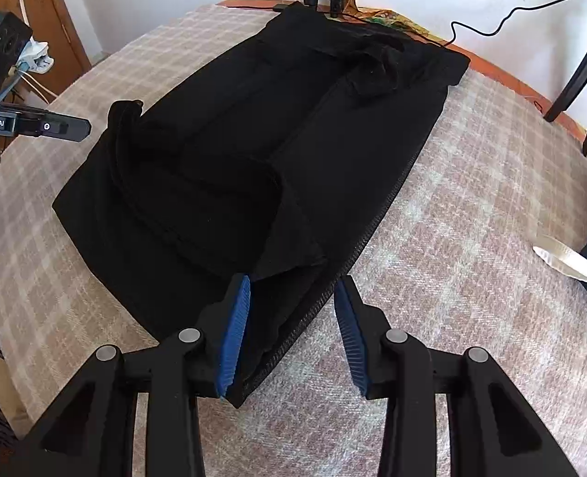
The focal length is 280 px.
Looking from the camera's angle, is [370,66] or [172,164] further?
[370,66]

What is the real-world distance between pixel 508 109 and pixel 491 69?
11.9cm

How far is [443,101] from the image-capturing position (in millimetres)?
210

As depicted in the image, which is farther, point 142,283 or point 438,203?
point 438,203

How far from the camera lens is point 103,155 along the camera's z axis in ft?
0.533

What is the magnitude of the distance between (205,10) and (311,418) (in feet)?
2.033

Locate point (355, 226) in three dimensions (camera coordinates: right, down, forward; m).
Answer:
(0.034, -0.006, 0.154)

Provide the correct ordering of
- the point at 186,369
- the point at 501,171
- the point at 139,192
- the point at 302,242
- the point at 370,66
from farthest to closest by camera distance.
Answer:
1. the point at 370,66
2. the point at 501,171
3. the point at 139,192
4. the point at 302,242
5. the point at 186,369

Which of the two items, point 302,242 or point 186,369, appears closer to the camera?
point 186,369

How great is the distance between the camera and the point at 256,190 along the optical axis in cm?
16.1

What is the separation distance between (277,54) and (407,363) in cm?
27.3

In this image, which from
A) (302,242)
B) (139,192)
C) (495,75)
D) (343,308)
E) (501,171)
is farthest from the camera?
(495,75)

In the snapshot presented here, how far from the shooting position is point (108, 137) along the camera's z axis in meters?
0.162

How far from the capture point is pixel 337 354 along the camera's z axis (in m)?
0.131

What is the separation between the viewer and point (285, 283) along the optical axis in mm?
136

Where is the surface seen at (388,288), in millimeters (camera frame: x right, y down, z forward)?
(51, 27, 146)

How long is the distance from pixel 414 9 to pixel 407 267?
1.336 feet

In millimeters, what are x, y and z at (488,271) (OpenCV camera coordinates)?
(120, 23, 144)

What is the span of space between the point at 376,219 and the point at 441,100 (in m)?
0.152

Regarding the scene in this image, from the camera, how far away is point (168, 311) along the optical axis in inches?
5.41

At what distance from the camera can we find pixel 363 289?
145 millimetres

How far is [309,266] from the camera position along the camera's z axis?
0.139m

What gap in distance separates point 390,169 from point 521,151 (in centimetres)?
15.4
